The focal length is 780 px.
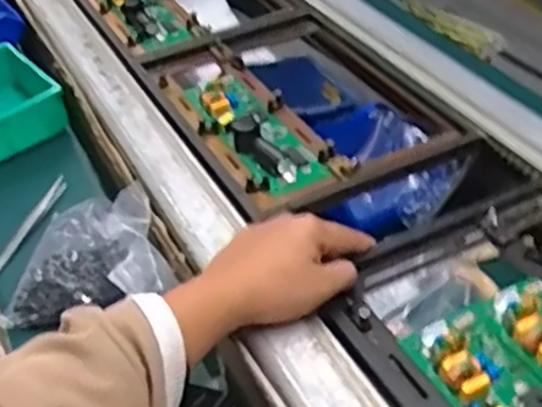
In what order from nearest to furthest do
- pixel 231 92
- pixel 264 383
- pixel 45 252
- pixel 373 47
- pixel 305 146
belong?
1. pixel 264 383
2. pixel 45 252
3. pixel 305 146
4. pixel 231 92
5. pixel 373 47

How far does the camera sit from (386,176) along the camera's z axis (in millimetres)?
650

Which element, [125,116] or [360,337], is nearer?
[360,337]

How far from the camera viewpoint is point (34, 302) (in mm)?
617

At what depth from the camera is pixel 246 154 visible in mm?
688

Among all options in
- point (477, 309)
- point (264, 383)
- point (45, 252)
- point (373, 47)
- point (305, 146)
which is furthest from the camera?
point (373, 47)

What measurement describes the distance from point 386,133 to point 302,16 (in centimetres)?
18.7

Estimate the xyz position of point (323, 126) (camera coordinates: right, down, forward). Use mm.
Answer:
(54, -79, 803)

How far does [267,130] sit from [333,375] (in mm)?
299

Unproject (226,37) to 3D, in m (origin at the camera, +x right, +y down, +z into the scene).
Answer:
(-0.050, -0.190, 0.895)

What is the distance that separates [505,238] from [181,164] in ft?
0.882

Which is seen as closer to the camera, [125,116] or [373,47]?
[125,116]

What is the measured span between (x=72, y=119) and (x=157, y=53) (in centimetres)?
11.9

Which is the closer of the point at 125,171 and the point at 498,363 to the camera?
the point at 498,363

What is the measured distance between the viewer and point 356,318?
518 millimetres

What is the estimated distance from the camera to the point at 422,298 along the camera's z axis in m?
0.661

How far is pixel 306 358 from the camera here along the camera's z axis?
19.16 inches

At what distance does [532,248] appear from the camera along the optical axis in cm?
55.8

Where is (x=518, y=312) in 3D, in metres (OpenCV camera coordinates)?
(0.159, 0.070, 0.507)

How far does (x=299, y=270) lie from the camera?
1.642ft

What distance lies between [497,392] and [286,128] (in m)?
0.336

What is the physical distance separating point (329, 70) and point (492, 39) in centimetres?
75.5

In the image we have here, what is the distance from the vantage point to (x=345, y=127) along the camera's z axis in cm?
80.9
